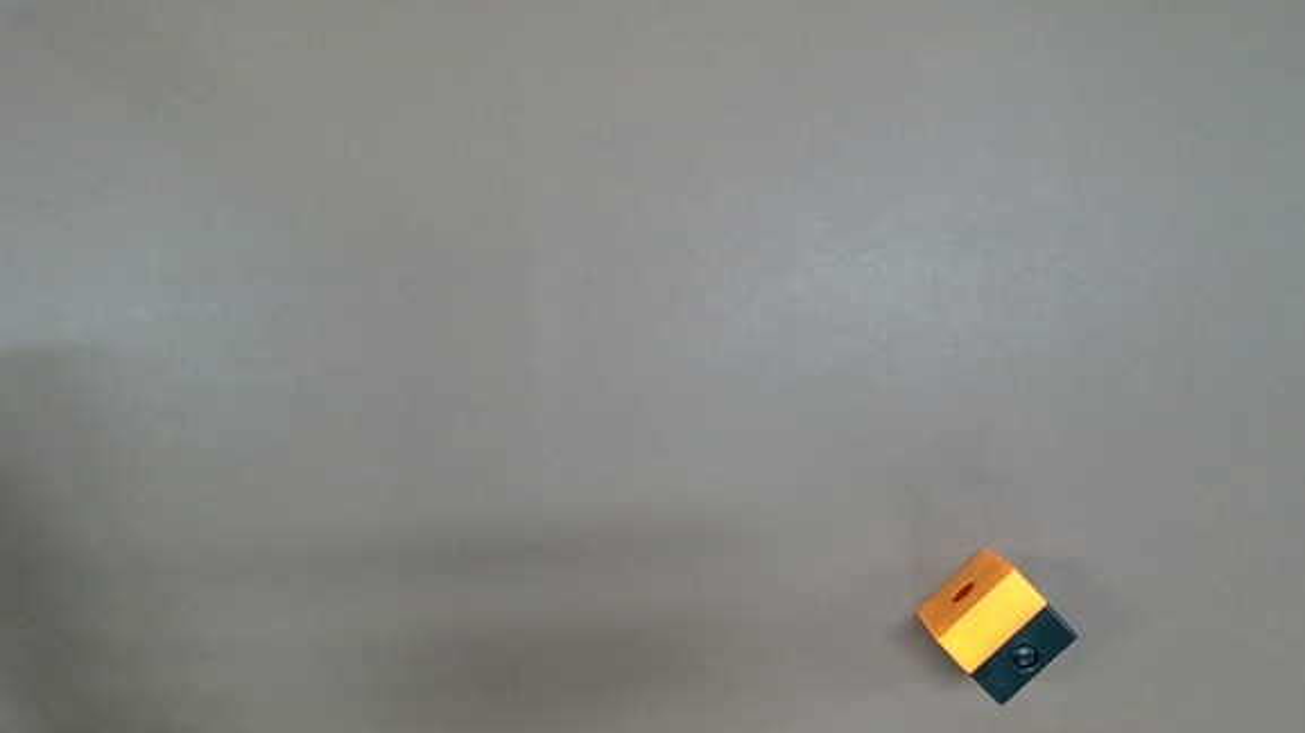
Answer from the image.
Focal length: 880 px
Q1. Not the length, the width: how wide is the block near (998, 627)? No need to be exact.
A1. 9cm

